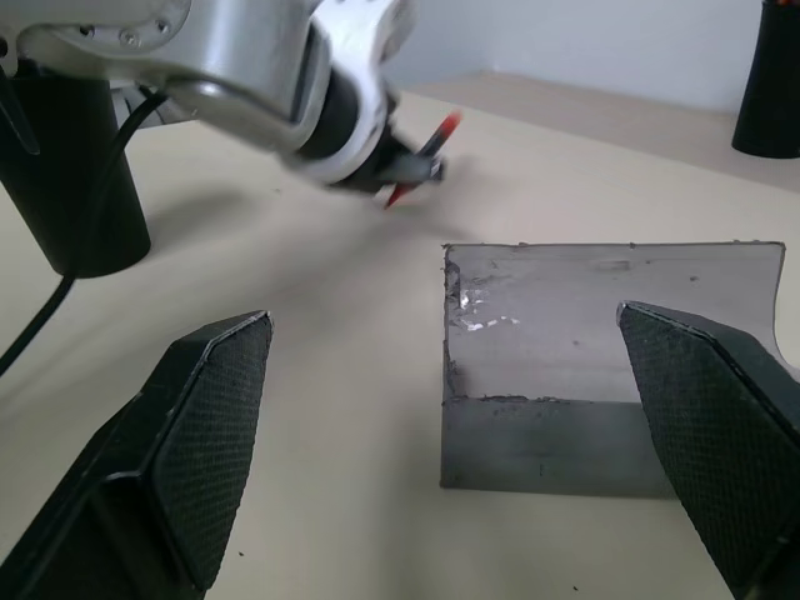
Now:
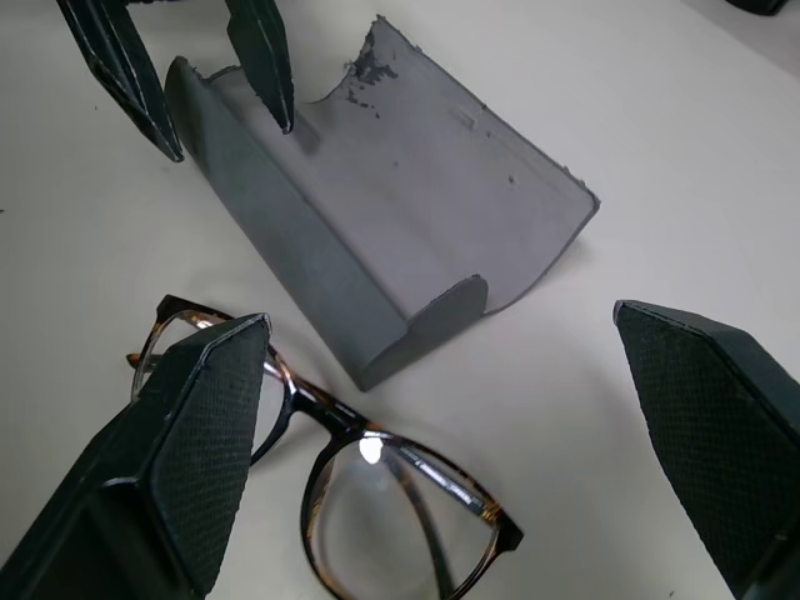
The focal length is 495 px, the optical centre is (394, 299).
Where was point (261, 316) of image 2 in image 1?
on the gripper
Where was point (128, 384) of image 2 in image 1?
out of view
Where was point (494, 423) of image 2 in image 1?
out of view
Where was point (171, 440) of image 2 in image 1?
on the gripper
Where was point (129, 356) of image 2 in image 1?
out of view
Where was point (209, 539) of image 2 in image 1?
on the gripper
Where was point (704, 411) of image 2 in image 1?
on the gripper
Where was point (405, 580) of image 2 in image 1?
out of view
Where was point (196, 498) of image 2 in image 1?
on the gripper
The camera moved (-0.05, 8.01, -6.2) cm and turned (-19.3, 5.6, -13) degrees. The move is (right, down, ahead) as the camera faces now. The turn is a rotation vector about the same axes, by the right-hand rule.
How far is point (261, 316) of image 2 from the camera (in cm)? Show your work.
Match in image 1: it moves with the camera, so can't triangulate
Depth by eye: about 9.7 cm
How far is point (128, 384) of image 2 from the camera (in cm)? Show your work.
Match in image 1: out of view, so can't triangulate
Depth by eye: about 15.1 cm
